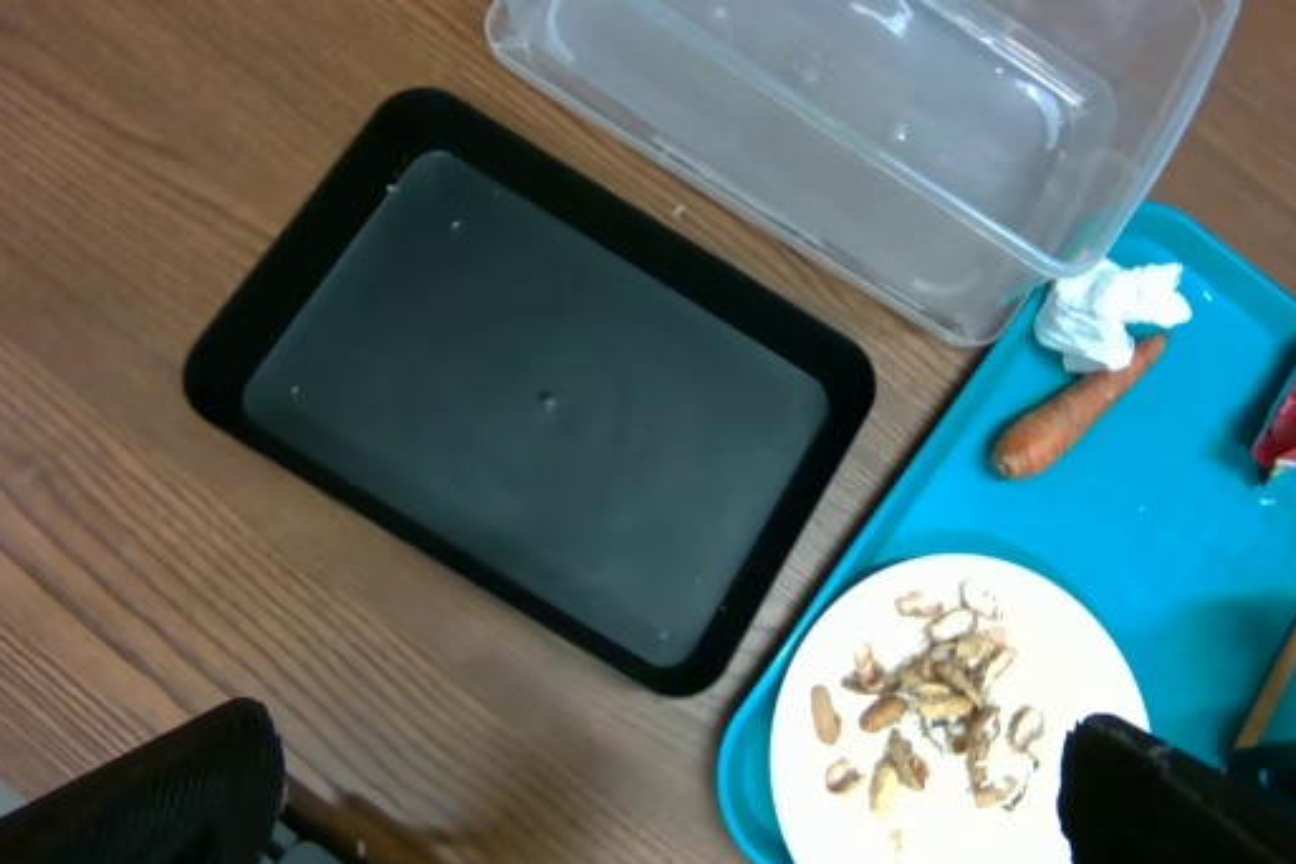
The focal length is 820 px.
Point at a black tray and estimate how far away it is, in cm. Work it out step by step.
Position in the image: (483, 352)
Endpoints: (285, 231), (791, 537)
Apparent span = √((791 - 285)² + (537 - 231)²) = 591 px
Physical span ≈ 27.5 cm
Depth = focal length × physical span / apparent span = 820 × 27.5 / 591 = 38.2 cm
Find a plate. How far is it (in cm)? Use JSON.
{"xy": [989, 847], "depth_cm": 38.3}
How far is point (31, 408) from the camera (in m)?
0.370
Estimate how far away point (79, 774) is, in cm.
34.7
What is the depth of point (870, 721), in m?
0.385
